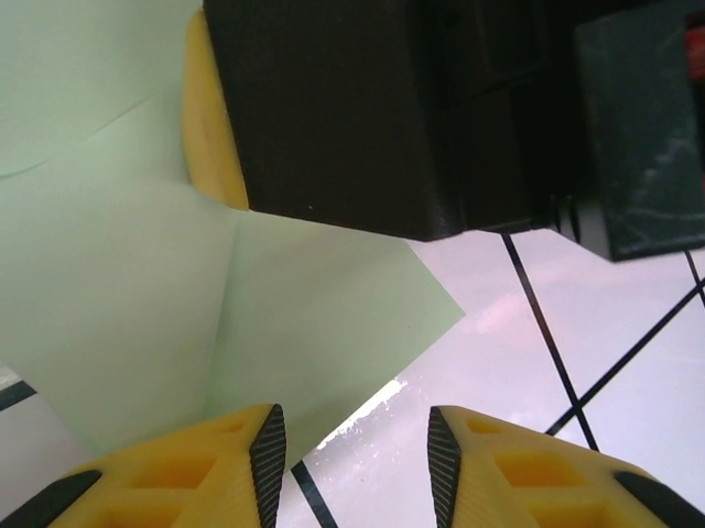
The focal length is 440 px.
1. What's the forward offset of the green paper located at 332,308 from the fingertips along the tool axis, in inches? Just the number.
1.5
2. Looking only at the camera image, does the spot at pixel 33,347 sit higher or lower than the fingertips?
higher
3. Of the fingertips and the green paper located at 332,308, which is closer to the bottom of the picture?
the fingertips
